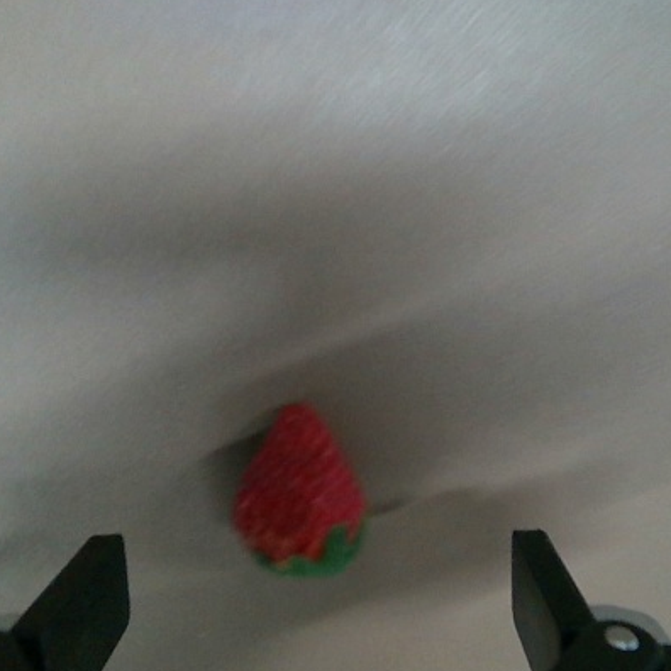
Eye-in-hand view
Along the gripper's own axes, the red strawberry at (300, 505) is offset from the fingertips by 0.3 centimetres left, 1.7 centimetres up and 1.6 centimetres back.
